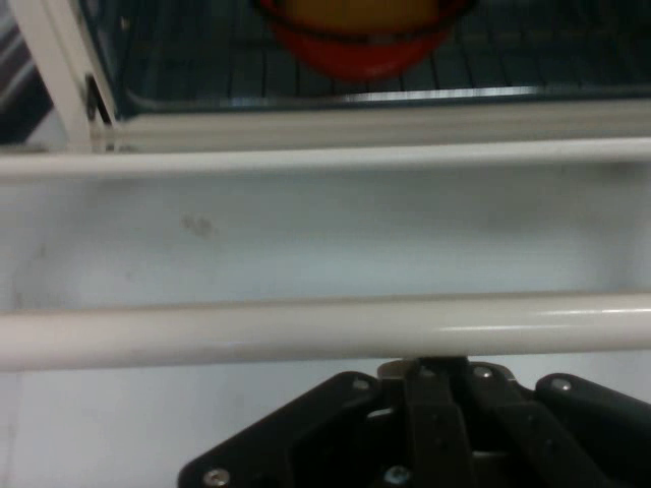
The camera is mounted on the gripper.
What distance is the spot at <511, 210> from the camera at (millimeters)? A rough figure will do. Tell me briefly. 404 mm from the camera.
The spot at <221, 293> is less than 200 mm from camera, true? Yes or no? no
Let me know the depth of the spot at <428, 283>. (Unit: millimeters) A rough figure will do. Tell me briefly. Roughly 371 mm.
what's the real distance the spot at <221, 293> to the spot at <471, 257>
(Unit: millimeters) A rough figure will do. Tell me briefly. Approximately 155 mm.
